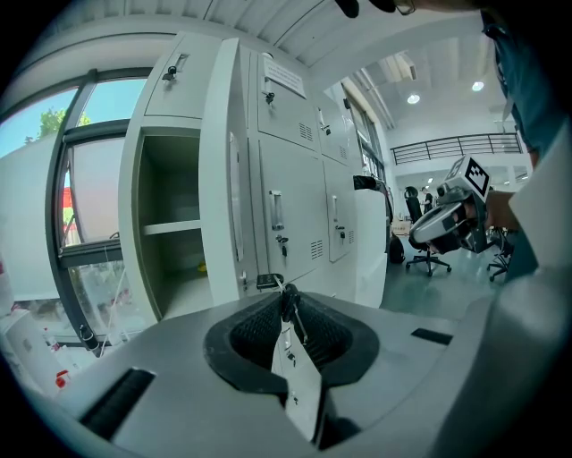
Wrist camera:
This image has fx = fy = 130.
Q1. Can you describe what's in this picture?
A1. A fisheye view past a gripper shows pale metal lockers with keys in their locks, one with its door open, beside a window, with a person holding a device and office chairs on the right.

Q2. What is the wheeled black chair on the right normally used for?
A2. Sitting on, usually at a desk

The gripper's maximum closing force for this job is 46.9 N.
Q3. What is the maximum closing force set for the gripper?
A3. 46.9 N

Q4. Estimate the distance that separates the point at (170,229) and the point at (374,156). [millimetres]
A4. 5009 mm

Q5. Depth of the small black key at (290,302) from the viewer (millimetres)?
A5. 98 mm

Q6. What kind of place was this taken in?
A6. An indoor office or workshop space

